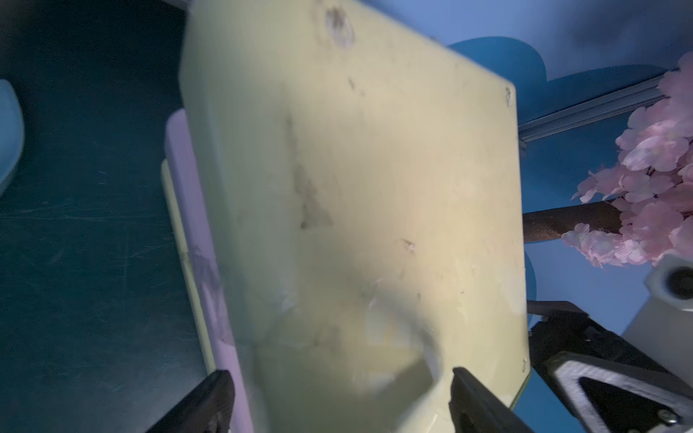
- What's the distance from my viewpoint to the point at (598, 24)?
- 11.9 inches.
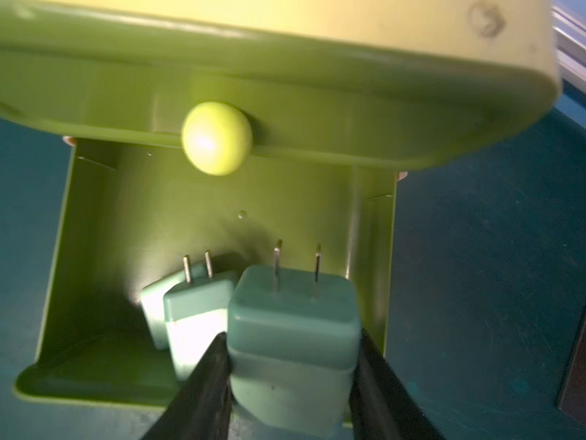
- What's the distance from my viewpoint to the point at (536, 293)?
- 11.6 inches.
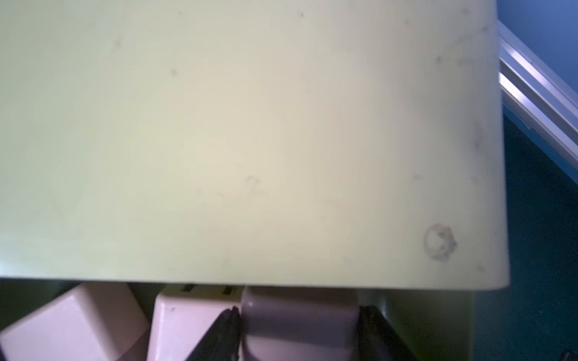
- What's the distance from my viewpoint to the point at (17, 35)?
- 3.0 inches.
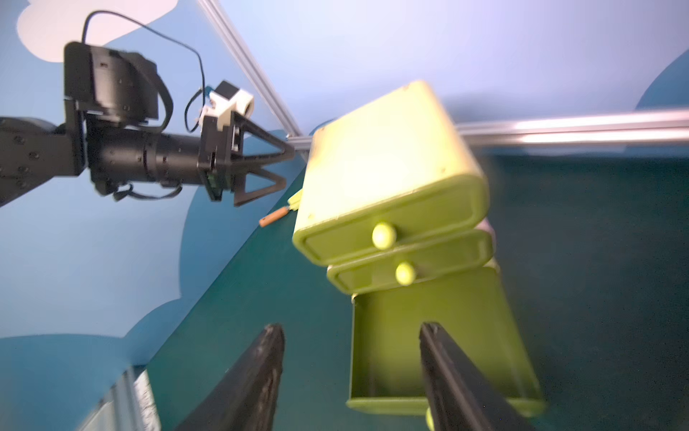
- What's the distance from my viewpoint to the point at (221, 339)?
- 20.8 inches.
